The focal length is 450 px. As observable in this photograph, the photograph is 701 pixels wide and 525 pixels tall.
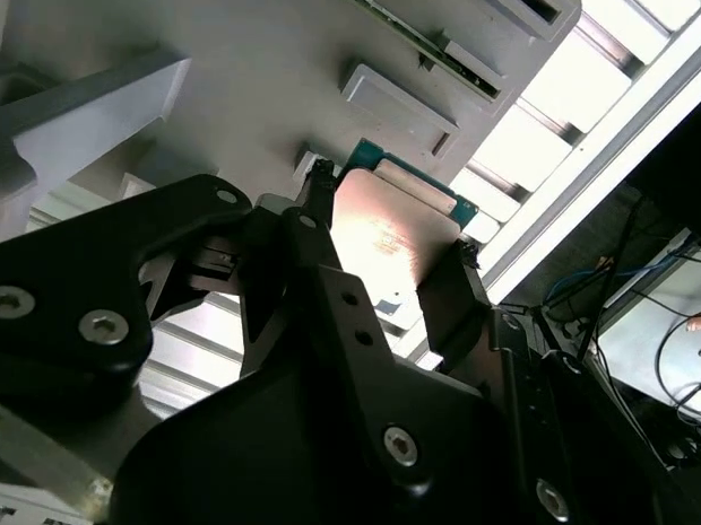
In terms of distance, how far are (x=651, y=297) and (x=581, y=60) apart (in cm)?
117.0

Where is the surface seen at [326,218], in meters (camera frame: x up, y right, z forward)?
(0.012, -0.006, 0.118)

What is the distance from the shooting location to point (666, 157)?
1042 mm

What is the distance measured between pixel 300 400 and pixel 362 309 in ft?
0.070

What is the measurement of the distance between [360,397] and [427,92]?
182 millimetres

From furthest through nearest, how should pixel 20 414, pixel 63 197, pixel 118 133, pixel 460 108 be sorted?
1. pixel 63 197
2. pixel 460 108
3. pixel 118 133
4. pixel 20 414

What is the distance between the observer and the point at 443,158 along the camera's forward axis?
0.230m

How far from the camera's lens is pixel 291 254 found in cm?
9.6

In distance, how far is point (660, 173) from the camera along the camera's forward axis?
1.044 m

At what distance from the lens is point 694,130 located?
1.006 m

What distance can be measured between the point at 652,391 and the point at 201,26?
161.0 centimetres

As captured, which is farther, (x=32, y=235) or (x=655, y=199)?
(x=655, y=199)

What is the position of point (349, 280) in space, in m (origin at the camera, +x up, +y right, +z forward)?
(-0.004, 0.000, 0.091)

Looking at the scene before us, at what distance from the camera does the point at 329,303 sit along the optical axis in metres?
0.082

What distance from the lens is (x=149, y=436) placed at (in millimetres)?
59

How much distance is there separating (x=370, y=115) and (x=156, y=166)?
0.105 m

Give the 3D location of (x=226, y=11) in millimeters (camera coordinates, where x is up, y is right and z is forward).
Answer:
(111, -55, 196)

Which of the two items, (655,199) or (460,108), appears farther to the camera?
(655,199)

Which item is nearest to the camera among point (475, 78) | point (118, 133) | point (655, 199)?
point (118, 133)

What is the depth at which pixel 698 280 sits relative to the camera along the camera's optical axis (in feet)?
3.673

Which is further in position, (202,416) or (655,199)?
(655,199)

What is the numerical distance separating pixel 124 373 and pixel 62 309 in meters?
0.013

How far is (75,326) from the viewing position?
0.062 m
